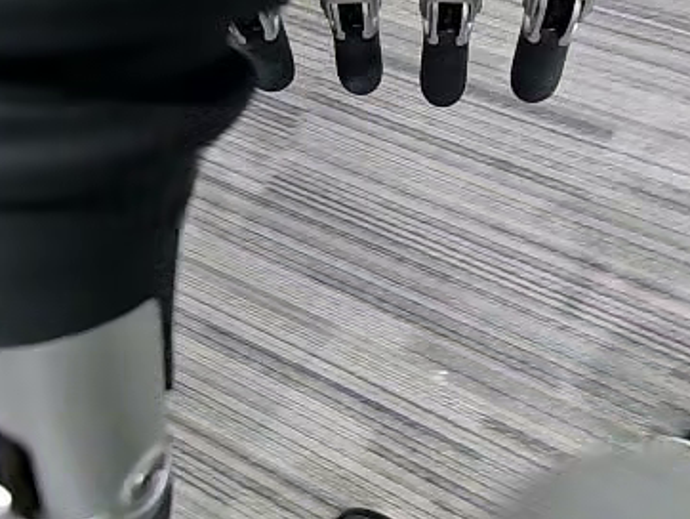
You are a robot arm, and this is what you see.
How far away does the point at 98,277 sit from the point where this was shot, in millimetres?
Approximately 65 mm.
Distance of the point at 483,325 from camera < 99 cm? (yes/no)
Yes.
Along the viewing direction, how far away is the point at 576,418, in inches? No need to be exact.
Approximately 21 in.
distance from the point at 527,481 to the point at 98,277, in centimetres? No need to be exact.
Approximately 54 cm.
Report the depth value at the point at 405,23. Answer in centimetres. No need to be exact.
Approximately 64 cm.
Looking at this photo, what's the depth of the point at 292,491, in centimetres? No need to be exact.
Approximately 59 cm.
